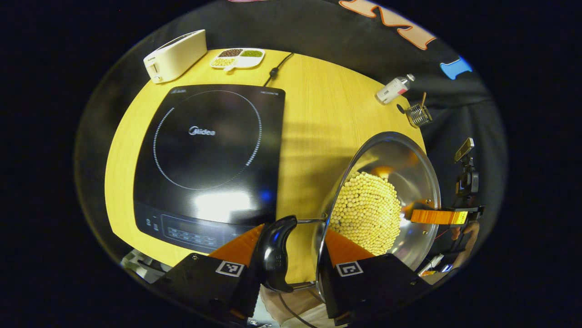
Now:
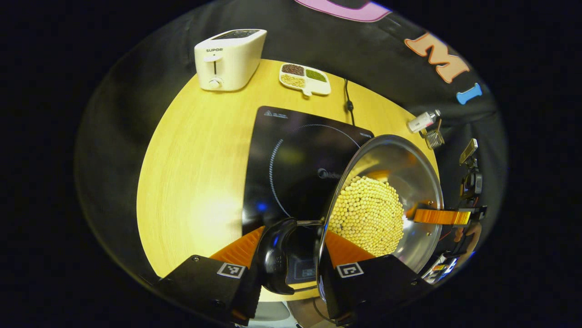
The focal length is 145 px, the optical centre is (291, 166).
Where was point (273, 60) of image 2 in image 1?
[219, 49]
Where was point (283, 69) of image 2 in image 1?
[221, 54]
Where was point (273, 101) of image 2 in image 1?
[198, 81]
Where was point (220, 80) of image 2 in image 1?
[160, 76]
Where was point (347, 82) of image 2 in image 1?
[292, 54]
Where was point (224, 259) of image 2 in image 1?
on the gripper
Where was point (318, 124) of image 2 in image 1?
[210, 91]
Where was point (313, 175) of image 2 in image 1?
[184, 133]
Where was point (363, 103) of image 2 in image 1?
[304, 71]
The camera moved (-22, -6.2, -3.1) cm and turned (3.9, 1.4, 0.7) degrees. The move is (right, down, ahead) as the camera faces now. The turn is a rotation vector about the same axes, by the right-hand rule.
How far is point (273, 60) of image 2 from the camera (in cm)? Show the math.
Same point in image 1: (219, 49)
Lens distortion: too large to triangulate
Estimated depth ~ 37.2 cm
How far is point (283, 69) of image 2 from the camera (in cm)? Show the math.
Same point in image 1: (221, 54)
Lens distortion: too large to triangulate
Estimated depth ~ 34.8 cm
